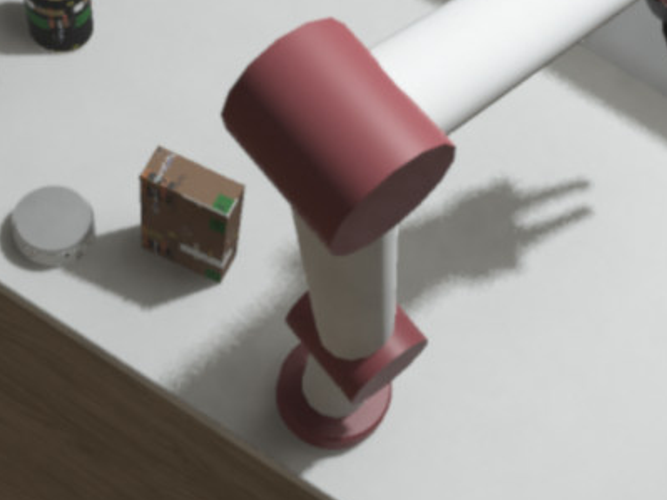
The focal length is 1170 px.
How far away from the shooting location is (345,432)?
47.73 inches

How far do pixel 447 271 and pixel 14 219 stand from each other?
1.568ft

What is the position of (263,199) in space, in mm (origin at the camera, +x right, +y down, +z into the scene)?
(-80, -58, 1358)

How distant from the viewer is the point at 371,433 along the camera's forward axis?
124.2 cm

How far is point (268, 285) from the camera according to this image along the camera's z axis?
131.2 centimetres

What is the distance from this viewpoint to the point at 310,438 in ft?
4.00

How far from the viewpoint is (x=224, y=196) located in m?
1.17

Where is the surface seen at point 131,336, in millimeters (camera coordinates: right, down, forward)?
(-214, 92, 1266)

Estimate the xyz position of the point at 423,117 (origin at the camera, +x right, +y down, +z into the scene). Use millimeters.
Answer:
(50, -73, 645)

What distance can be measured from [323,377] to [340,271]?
355 mm

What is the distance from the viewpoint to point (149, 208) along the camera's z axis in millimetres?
1219

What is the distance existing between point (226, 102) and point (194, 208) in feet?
1.72

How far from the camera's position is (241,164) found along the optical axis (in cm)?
137.5

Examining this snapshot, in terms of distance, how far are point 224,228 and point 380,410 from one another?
0.25m

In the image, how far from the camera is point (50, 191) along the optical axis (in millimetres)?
1290

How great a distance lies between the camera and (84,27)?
1385 mm
